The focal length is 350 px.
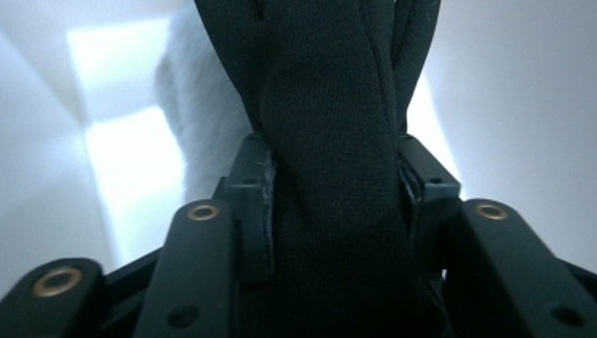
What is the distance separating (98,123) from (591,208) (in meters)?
0.32

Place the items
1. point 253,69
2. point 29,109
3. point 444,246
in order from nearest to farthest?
point 444,246 < point 253,69 < point 29,109

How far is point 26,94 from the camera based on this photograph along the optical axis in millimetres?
173

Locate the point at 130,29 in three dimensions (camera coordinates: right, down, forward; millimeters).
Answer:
(-100, -83, 205)

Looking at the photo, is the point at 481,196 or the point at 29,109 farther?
the point at 481,196

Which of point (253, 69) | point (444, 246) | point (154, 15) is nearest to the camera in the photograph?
point (444, 246)

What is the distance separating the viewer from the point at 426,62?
0.754 ft

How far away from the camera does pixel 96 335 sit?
59 millimetres

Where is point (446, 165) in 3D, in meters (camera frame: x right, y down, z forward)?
(0.094, -0.003, 0.218)

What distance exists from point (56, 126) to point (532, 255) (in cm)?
20.9

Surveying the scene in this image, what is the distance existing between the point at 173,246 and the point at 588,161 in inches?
11.20

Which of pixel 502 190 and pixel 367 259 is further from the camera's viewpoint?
pixel 502 190

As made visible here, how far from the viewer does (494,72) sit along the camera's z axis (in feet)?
0.78

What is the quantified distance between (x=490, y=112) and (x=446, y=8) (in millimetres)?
80

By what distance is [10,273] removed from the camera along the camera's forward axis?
0.547ft

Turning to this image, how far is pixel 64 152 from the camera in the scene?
181 mm

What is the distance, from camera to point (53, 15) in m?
0.19

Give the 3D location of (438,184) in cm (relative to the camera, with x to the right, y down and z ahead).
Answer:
(3.4, 0.4, 8.3)

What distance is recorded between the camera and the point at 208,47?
207mm

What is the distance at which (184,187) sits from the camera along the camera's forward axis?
0.19m

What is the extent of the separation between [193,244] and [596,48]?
0.33 metres

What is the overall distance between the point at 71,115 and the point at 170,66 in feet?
0.19

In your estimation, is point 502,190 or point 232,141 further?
point 502,190
